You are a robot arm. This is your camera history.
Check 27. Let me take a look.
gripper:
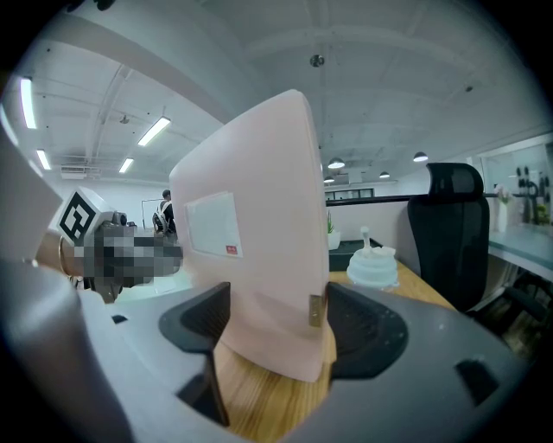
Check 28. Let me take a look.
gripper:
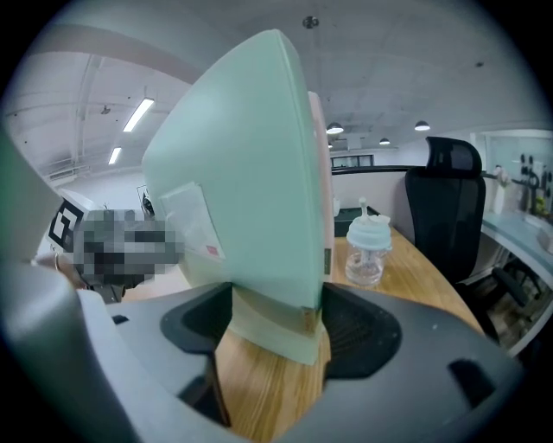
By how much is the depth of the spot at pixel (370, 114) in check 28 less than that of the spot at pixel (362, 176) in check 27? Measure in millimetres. 1595 millimetres.
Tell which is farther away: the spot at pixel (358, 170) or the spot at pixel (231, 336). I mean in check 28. The spot at pixel (358, 170).
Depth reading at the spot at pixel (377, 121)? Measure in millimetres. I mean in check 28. 3539 millimetres.
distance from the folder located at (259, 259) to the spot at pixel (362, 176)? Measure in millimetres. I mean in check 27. 6287 millimetres.
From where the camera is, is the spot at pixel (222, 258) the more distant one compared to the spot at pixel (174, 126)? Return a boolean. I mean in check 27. False
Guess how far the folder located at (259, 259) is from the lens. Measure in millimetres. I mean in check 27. 88 millimetres.
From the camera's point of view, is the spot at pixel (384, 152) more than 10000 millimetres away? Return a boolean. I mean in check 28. False
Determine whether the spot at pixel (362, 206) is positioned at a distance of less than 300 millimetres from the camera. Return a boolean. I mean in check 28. True
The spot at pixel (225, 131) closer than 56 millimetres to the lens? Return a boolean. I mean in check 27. False
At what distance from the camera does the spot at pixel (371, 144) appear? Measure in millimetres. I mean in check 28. 4129 millimetres.
